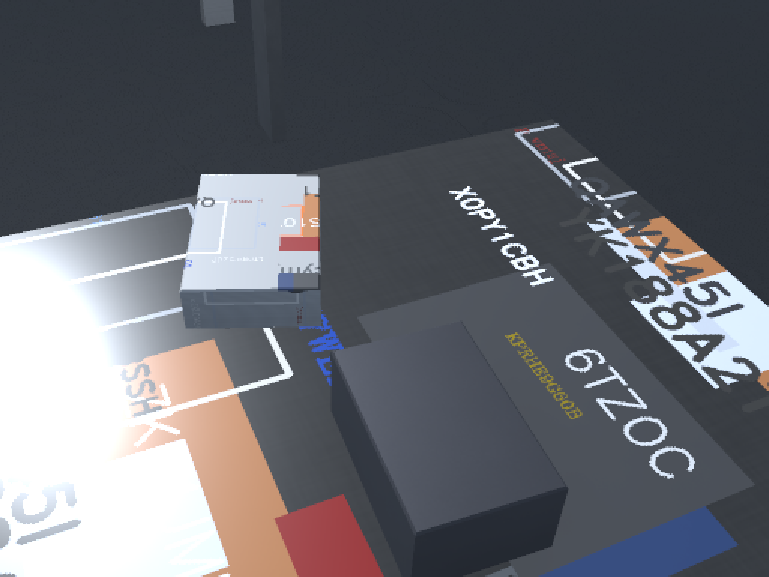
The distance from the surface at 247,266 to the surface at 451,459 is 0.13 m.
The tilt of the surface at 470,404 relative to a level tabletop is 0°.
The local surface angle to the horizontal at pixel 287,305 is 90°.
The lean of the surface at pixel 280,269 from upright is 90°.
